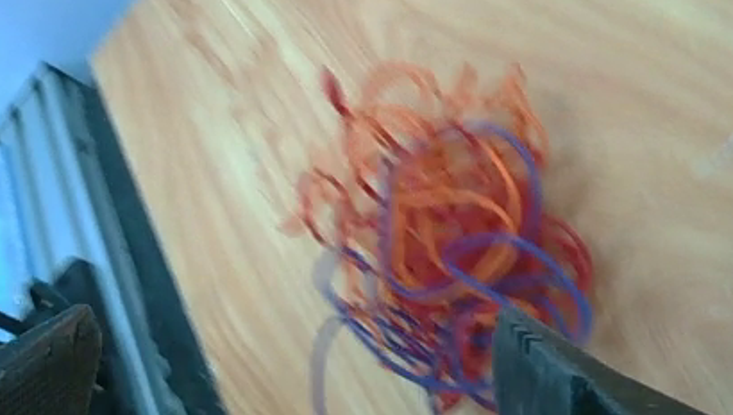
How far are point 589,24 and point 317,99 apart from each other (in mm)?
134

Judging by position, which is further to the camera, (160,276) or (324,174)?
(160,276)

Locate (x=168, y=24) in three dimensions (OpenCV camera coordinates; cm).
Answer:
(-12.7, -11.8, 49.1)

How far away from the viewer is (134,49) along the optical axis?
50.5 cm

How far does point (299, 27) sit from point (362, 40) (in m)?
0.050

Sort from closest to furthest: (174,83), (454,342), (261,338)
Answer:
(454,342) → (261,338) → (174,83)

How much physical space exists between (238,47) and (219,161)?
2.83 inches

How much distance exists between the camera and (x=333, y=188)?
1.116 feet

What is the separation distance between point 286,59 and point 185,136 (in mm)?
79

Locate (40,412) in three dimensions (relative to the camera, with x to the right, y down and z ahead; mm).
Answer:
(-49, 31, 113)

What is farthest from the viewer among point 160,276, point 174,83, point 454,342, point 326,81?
point 174,83

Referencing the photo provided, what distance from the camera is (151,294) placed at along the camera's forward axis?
0.418m

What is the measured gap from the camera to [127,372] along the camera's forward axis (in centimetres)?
38.3

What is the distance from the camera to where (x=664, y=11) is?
276 millimetres

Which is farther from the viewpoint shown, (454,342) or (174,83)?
(174,83)

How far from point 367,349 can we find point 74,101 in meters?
0.375

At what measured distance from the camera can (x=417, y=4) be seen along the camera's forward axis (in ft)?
1.164

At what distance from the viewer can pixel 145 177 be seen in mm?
442

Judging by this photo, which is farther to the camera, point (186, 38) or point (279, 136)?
point (186, 38)

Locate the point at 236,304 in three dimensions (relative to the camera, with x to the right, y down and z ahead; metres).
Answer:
(-0.061, 0.045, 0.355)

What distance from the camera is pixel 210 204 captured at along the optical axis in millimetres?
395

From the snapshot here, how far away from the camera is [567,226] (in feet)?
0.877

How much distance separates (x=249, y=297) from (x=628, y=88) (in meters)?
0.185
